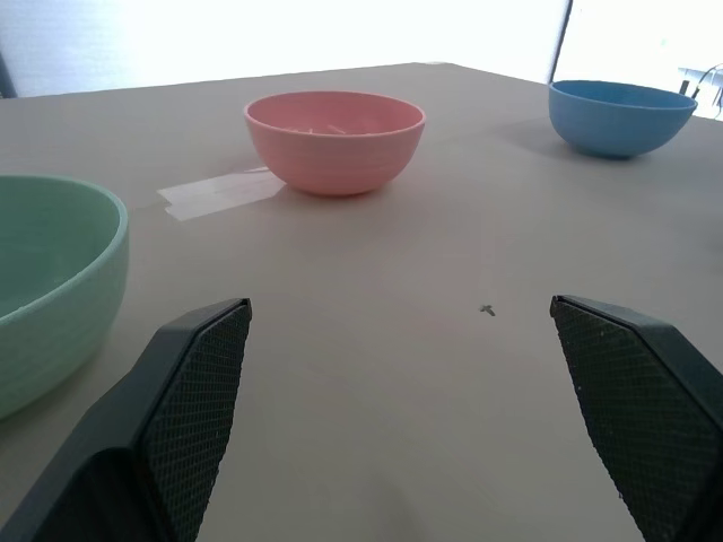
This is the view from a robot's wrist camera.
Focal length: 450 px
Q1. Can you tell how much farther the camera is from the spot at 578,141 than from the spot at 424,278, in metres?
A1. 0.178 m

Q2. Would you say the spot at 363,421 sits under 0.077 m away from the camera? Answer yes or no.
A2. no

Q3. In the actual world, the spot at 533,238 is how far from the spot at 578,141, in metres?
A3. 0.195 m

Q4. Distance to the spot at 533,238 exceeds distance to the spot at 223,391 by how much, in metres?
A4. 0.216 m

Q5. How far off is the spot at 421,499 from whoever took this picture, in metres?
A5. 0.144 m

